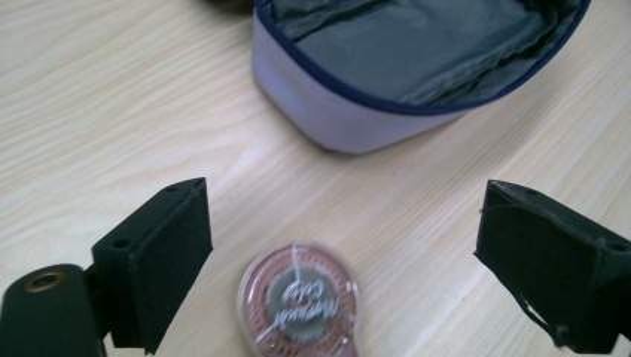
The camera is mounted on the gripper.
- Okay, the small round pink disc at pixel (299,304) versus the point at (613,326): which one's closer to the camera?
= point at (613,326)
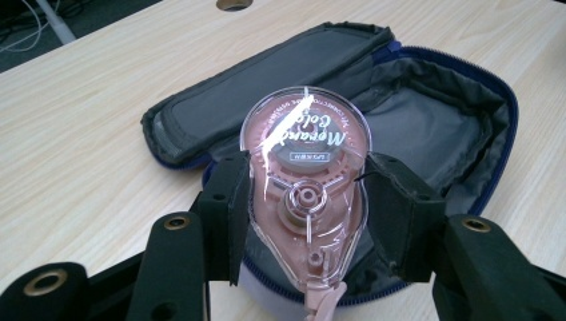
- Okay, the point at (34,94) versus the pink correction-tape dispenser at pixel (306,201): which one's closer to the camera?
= pink correction-tape dispenser at pixel (306,201)
